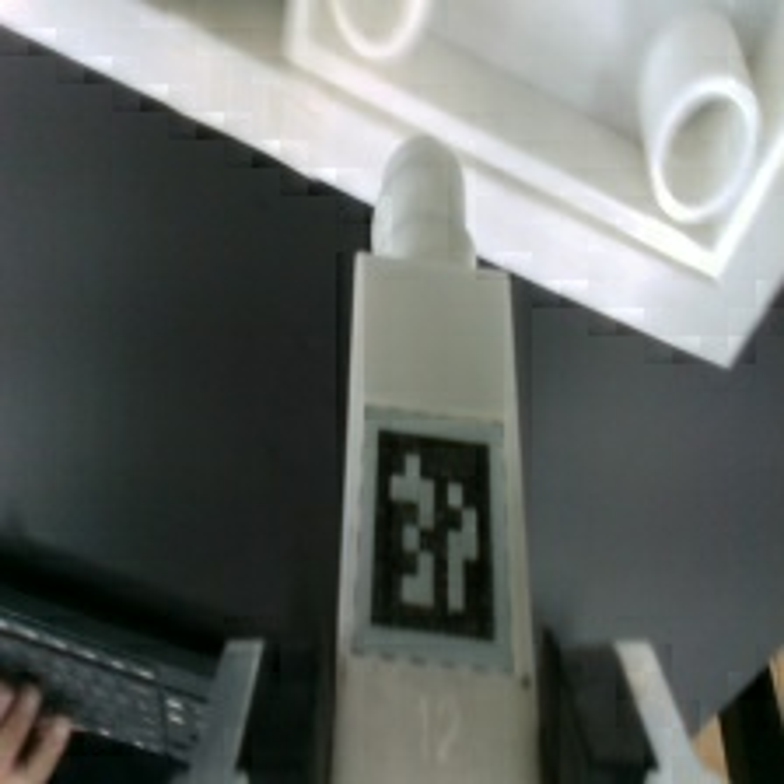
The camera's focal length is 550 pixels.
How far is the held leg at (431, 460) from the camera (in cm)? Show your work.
Actual span ≈ 2.5 cm
Edges: (348, 460), (519, 460)
Span in the image = 519 - 348 = 171 px
Depth = focal length × actual span / span in the image = 550 × 2.5 / 171 = 8.0 cm
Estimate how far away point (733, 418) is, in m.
0.281
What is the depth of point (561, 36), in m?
0.200
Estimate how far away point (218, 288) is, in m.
0.275
